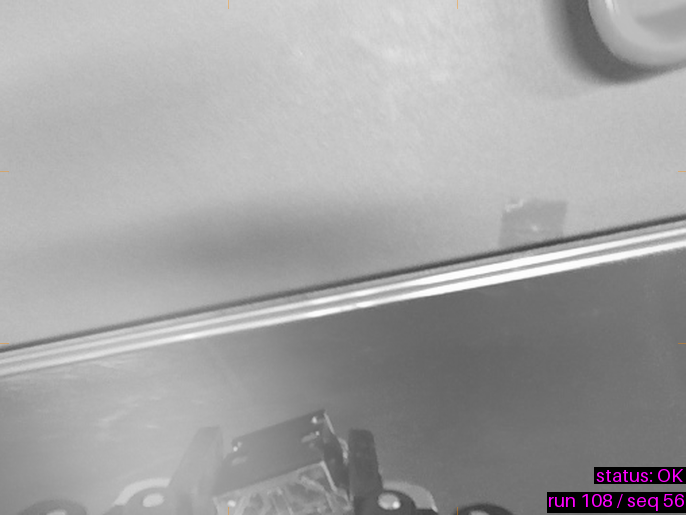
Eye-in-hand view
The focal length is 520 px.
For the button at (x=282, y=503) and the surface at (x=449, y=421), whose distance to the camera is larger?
the surface at (x=449, y=421)
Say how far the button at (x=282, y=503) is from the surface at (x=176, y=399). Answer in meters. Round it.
0.06 m
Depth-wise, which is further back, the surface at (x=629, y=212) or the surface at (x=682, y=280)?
the surface at (x=629, y=212)
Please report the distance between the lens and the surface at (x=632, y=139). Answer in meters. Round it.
0.24 m
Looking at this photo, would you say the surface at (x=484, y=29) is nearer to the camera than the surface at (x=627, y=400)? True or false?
false
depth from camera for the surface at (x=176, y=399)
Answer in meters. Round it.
0.19 m
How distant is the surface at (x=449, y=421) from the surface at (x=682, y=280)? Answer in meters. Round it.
0.09 m
